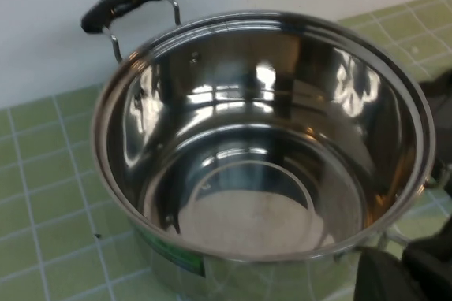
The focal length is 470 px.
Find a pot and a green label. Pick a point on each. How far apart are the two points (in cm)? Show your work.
Pot: pixel (263, 144), depth ≈ 49.6 cm
Green label: pixel (188, 261), depth ≈ 31.8 cm
Offset in the image plane ≈ 11.1 cm
Depth offset = 49.6 − 31.8 = 17.8 cm
Straight-line distance = √(offset in the image plane² + depth offset²) = √(11.1² + 17.8²) = 21.0 cm
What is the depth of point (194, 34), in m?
0.42
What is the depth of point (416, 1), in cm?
66.3
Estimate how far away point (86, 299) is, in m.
0.41
